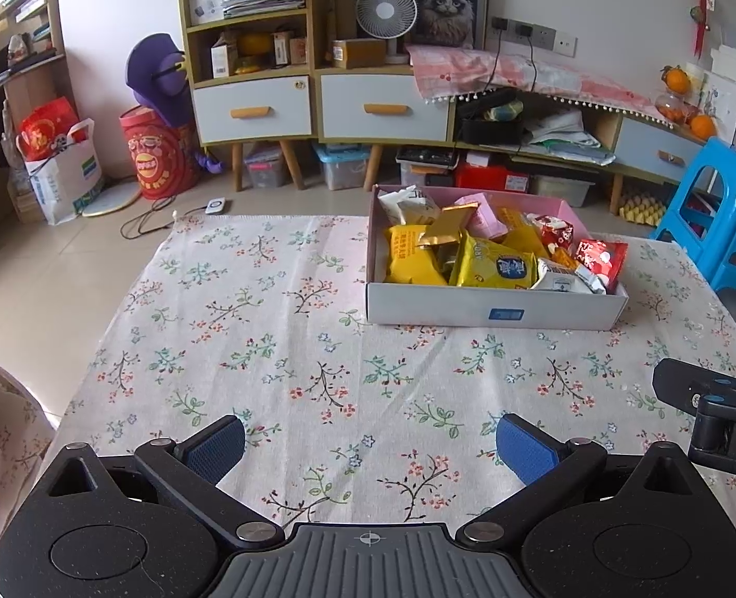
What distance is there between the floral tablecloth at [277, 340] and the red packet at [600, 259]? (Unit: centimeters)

31.7 cm

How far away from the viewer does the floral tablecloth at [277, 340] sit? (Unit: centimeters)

34.0 cm

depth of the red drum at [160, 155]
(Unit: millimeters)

1164 mm

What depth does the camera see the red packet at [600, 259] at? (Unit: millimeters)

331 mm

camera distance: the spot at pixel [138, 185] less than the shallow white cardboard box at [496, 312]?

No

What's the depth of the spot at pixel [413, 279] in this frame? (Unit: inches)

13.5 in

